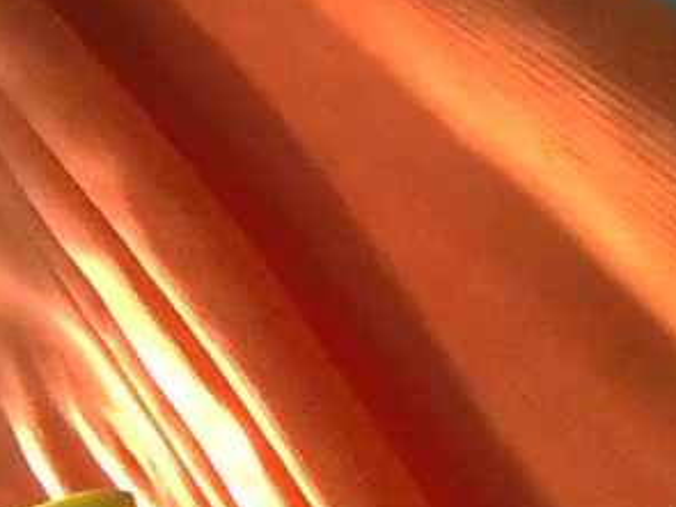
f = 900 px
Q1. Find the distance between the ridged folds at pixel <170, 258> and the camera. No need to be exact.
A1. 13cm.

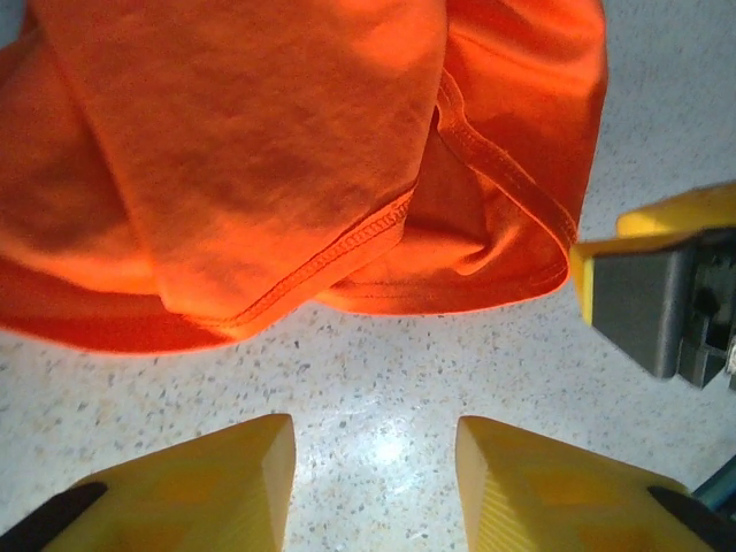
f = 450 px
Q2. Find the distance between the t-shirt at pixel <289, 161> and the camera. No need to be exact.
A2. 18cm.

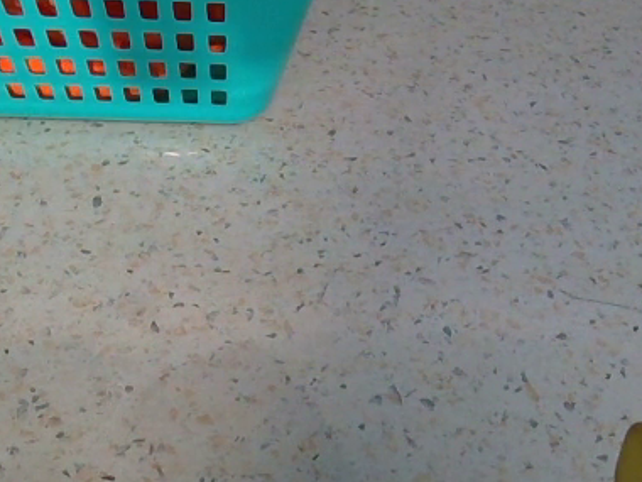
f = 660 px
Q3. Find the distance between the spot at pixel <451, 301> and the camera. No need to be exact.
A3. 22cm.

